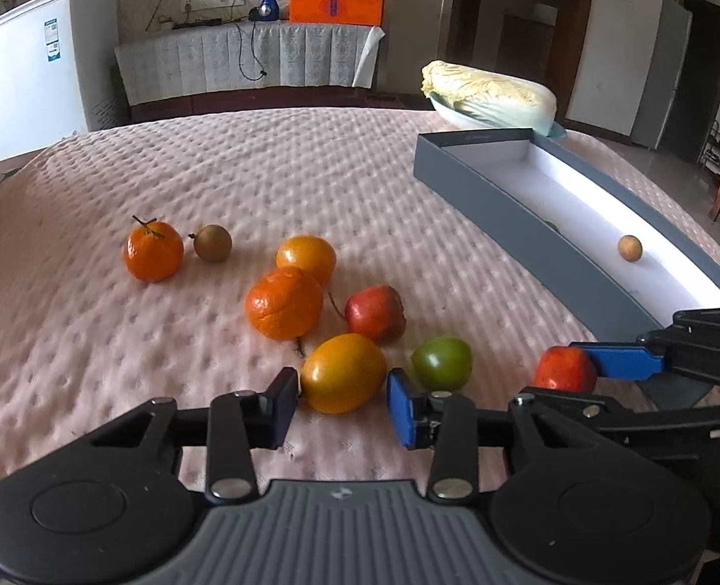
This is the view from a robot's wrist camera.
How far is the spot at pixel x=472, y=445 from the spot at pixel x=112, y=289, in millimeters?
225 millimeters
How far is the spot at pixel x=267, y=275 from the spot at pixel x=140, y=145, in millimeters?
321 millimeters
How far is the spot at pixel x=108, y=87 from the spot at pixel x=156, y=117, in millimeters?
324 millimeters
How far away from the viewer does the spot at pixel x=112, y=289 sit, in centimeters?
20.2 centimeters
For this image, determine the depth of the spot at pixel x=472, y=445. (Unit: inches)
3.0 inches
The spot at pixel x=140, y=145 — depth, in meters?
0.363 meters
